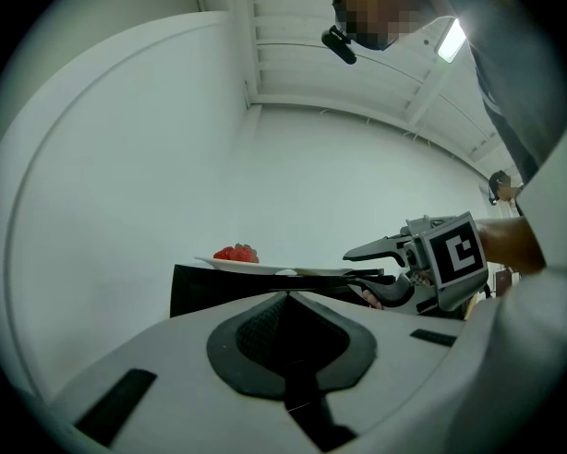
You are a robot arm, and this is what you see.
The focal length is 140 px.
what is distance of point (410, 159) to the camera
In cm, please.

118.5 cm

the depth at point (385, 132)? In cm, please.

126.6 cm

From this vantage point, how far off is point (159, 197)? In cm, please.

45.8 cm

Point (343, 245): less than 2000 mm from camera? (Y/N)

Y

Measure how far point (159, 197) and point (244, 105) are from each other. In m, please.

1.317 m

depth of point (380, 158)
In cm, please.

115.4 cm

